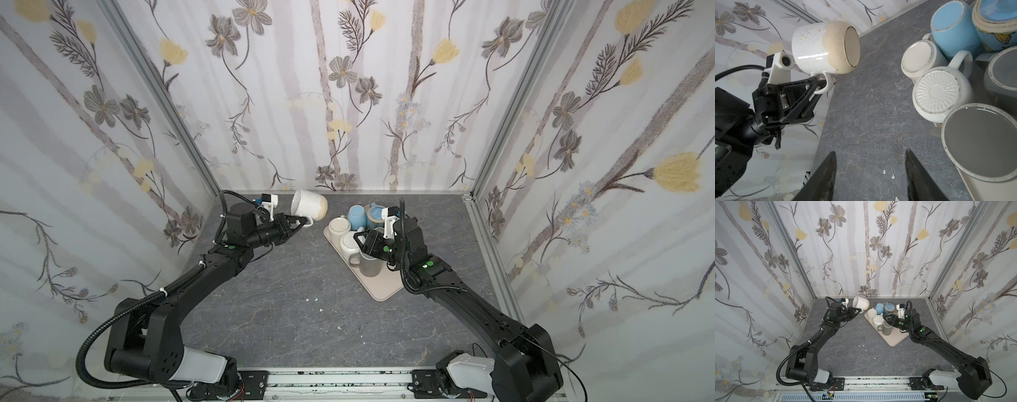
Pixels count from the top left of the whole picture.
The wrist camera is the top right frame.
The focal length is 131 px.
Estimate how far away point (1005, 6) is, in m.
0.162
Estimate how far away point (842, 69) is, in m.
0.219
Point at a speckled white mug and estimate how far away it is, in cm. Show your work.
Position in the image: (818, 47)
Edges: (799, 67), (857, 33)
Size in pixels = √((857 − 799)² + (67 − 33)²) = 67 px
Actual size ≈ 11.6 cm
Distance = focal length × actual size / size in pixels = 131 × 11.6 / 67 = 22.7 cm
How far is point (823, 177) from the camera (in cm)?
7.4
